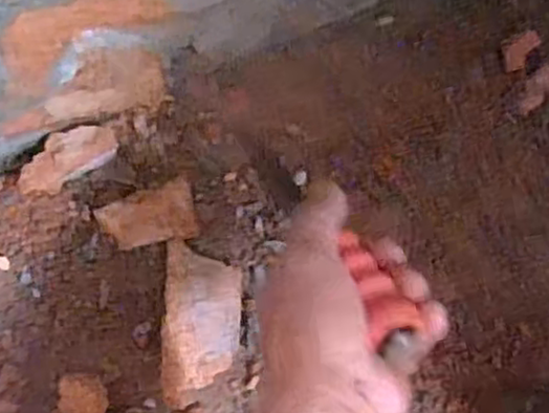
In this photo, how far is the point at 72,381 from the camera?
52.1 cm

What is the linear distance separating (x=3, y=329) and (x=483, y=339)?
1.131 feet

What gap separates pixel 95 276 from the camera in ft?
1.825

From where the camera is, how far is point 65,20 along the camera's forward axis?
1.563ft

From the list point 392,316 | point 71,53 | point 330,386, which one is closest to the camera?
point 330,386

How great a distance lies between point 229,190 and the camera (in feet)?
1.879

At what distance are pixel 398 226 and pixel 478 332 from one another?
0.095 meters

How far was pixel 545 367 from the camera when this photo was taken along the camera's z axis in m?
0.548

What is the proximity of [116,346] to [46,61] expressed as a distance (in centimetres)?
20.5

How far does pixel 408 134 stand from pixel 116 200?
0.226m

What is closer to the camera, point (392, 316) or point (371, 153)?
point (392, 316)

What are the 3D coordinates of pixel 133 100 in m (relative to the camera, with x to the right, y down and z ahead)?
(-0.104, -0.079, 0.562)

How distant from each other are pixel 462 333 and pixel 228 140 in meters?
0.224

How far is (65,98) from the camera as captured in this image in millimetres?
531

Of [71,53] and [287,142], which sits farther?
[287,142]

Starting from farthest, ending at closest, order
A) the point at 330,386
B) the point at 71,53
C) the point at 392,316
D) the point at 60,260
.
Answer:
the point at 60,260 > the point at 71,53 > the point at 392,316 > the point at 330,386

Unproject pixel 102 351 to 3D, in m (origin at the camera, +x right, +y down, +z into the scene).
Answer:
(-0.124, 0.105, 0.542)

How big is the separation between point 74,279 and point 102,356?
6.1cm

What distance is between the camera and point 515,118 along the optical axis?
59.5 centimetres

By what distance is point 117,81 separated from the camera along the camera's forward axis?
1.779ft

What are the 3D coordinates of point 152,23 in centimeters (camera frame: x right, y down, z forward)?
(-8.2, -12.3, 51.3)

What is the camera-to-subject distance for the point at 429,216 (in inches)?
22.46

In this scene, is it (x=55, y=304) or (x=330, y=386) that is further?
(x=55, y=304)
